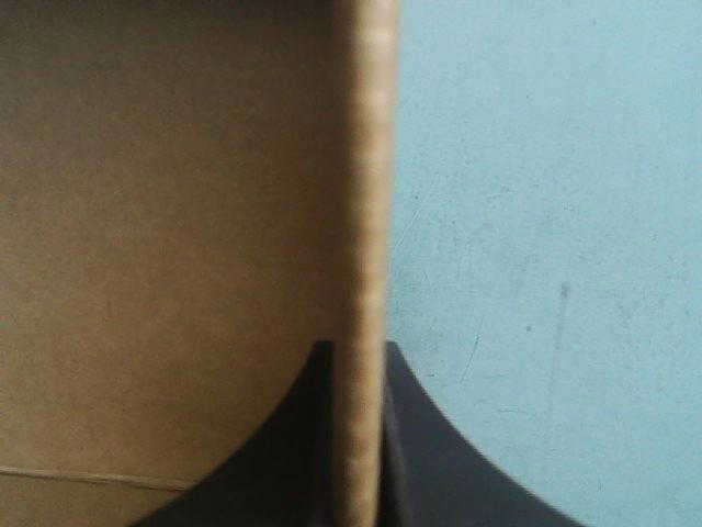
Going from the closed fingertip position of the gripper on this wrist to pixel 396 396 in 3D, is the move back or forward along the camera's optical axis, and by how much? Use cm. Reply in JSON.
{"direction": "back", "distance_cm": 2.8}

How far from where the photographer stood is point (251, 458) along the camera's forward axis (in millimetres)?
75

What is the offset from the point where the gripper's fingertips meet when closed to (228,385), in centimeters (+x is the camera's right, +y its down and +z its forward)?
(-3.9, 1.4, 4.9)

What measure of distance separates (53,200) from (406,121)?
0.932ft

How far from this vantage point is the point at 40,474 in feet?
0.582

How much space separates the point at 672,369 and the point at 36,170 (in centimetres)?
38.6

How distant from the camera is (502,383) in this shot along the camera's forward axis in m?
0.357

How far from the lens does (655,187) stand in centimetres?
39.9

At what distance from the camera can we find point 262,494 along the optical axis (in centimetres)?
6.5

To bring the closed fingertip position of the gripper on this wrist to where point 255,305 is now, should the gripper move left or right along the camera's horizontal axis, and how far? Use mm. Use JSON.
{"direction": "left", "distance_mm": 30}

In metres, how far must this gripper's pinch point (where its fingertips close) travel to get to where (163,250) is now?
0.073

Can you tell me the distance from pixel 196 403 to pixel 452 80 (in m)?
0.318

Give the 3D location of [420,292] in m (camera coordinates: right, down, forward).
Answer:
(0.049, 0.037, 0.369)

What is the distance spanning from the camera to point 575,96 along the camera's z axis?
1.355 ft

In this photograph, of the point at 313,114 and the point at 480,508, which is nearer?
the point at 480,508

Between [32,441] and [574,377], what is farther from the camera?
[574,377]

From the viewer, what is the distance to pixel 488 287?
1.223ft

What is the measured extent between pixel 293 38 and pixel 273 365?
96 millimetres

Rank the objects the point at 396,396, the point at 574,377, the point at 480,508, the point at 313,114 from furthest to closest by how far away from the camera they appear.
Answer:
the point at 574,377 > the point at 313,114 > the point at 396,396 > the point at 480,508

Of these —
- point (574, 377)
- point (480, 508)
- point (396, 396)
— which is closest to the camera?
point (480, 508)

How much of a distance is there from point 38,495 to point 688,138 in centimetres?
45.3

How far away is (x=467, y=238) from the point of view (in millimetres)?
380

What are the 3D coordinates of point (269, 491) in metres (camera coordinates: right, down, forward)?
(-0.010, 0.031, 0.066)

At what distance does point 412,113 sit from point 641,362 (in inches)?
9.13

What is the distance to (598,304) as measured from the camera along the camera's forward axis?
14.72 inches

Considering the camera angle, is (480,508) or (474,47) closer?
(480,508)

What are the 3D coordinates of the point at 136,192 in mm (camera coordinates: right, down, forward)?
(-60, -13, 155)
